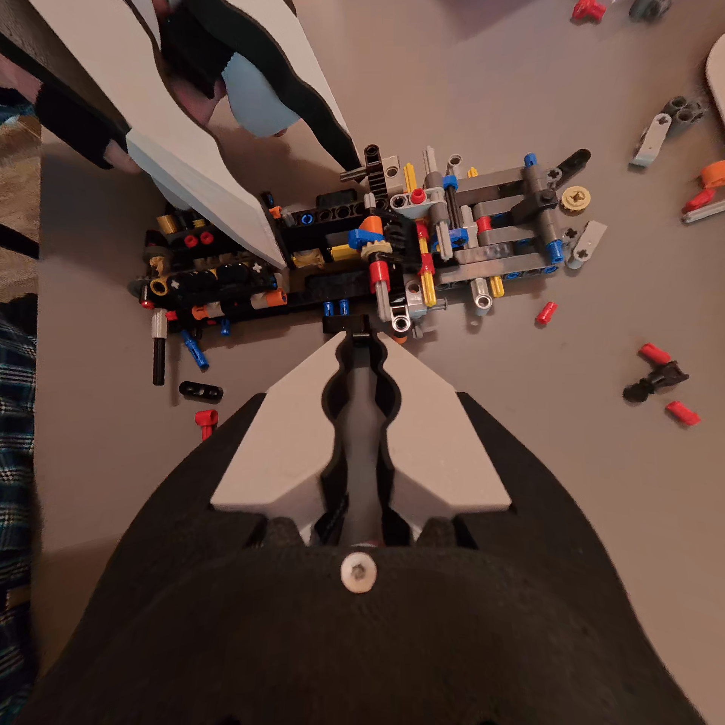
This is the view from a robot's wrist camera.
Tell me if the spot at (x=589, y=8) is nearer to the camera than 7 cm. No.
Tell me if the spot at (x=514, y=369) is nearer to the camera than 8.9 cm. No.
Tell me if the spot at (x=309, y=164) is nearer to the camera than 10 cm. No.
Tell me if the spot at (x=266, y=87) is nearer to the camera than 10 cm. No.
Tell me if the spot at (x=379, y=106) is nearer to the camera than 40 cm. Yes.
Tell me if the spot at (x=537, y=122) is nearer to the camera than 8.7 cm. No.
